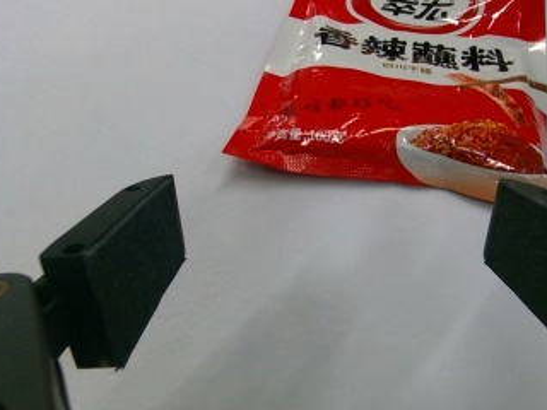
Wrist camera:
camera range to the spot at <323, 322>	137mm
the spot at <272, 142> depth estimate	172mm
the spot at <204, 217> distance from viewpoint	168mm
